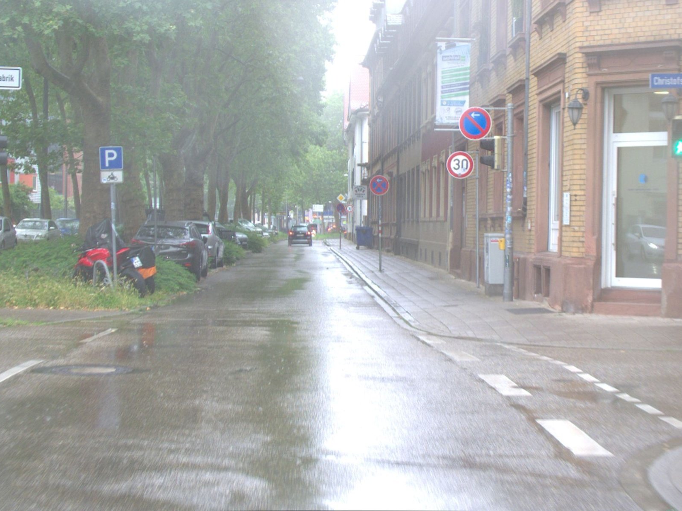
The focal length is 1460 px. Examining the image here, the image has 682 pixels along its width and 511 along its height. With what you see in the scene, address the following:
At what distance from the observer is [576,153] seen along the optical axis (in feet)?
75.0

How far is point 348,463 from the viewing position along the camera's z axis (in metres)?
8.98

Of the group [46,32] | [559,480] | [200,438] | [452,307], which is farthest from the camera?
[46,32]

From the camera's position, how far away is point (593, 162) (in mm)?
22116

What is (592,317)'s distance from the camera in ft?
71.2

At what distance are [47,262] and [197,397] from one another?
18.7 meters

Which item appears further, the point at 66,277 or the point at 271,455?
the point at 66,277

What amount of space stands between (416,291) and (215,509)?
24625 millimetres

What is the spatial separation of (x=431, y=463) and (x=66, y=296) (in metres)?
18.0

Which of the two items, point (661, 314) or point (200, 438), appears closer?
point (200, 438)

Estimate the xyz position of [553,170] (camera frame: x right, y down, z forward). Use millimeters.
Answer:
(3661, -1463, 25199)

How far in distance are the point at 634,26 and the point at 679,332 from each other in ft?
15.6

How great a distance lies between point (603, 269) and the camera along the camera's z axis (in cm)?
2177

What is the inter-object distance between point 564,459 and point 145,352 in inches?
766

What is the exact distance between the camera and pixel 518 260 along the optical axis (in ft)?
85.0

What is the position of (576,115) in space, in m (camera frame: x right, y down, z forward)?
(3.70, -2.19, 22.95)

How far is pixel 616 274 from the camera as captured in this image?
2198 centimetres

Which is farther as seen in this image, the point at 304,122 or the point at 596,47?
the point at 304,122

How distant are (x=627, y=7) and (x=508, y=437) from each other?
1297 cm

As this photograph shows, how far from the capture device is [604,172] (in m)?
21.8

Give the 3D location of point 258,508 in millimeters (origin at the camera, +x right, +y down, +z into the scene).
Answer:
(-426, 1304, 7578)

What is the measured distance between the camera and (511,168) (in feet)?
102

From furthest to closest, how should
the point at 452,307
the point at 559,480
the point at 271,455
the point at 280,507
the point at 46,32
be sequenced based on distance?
the point at 46,32
the point at 452,307
the point at 271,455
the point at 559,480
the point at 280,507
